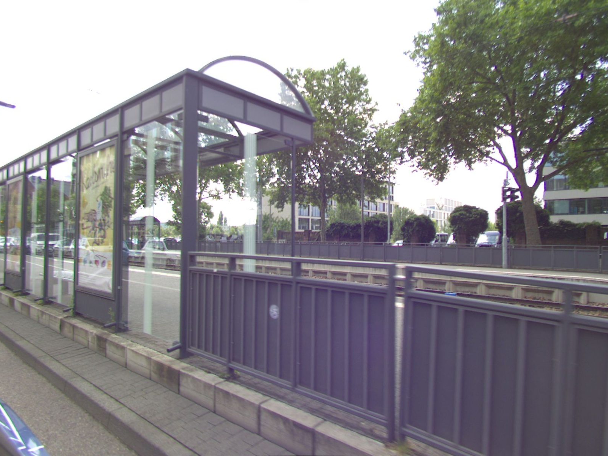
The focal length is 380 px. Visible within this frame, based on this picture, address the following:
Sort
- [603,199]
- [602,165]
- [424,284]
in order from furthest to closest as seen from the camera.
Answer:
[603,199] > [602,165] > [424,284]

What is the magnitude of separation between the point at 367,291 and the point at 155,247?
9.98 meters

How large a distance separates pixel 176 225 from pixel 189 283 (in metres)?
5.78

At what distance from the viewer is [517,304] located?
33.9 ft

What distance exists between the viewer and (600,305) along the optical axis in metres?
9.77

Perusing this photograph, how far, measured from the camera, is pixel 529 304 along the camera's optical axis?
10147 millimetres

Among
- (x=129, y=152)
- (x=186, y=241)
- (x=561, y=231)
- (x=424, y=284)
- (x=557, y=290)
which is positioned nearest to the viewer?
(x=186, y=241)

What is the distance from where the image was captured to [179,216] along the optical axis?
340cm

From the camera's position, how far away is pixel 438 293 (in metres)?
11.8

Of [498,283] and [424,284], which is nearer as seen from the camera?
[498,283]

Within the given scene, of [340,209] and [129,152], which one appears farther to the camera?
[340,209]

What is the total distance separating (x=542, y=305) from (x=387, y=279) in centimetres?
508

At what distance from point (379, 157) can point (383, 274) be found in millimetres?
19341

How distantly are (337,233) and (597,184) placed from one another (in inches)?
937

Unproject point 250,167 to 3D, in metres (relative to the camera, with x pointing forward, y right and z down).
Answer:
(4.00, -0.56, -0.63)

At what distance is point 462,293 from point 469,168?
22624 millimetres

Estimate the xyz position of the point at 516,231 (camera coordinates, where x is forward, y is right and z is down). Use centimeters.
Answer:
(3128, 1761, 30)

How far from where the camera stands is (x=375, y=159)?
3074 centimetres

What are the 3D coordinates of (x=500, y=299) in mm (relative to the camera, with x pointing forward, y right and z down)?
(10701, 5546, 1971)

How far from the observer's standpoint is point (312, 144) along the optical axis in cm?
483

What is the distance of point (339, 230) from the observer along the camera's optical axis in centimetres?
4290

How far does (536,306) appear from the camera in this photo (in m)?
10.1

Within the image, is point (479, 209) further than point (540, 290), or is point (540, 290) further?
point (479, 209)
